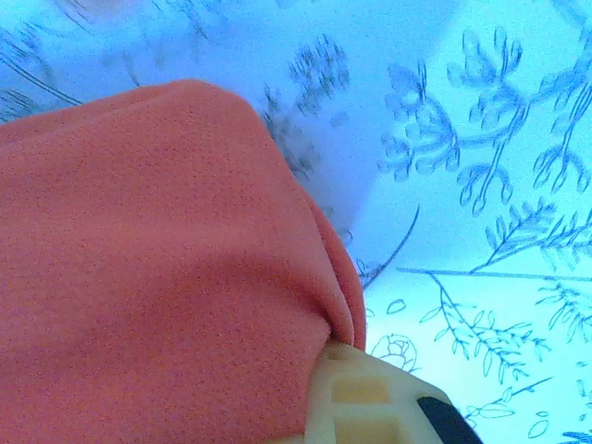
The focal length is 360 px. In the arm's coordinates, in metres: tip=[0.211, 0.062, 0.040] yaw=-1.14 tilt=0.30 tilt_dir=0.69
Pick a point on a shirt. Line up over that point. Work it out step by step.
Shirt: at (158, 278)
Spot straight below the gripper: (309, 310)
Offset right in the image ≈ -0.032 m
Offset up in the image ≈ 0.024 m
Image right, in the arm's axes = (cos(yaw), sin(yaw)) = (cos(-1.14), sin(-1.14)) = (0.418, -0.909)
Image up, in the arm's axes = (-sin(yaw), cos(yaw)) = (0.909, 0.418)
Move = offset right · image right + offset up · image up = -0.032 · (0.418, -0.909) + 0.024 · (0.909, 0.418) = (0.008, 0.039) m
Target = tip + move = (0.211, 0.062) + (0.008, 0.039) = (0.219, 0.101) m
Distance to move = √(0.008² + 0.039²) = 0.040 m
Lined up before the move (within 0.02 m)? 0.040 ≥ 0.02, so no
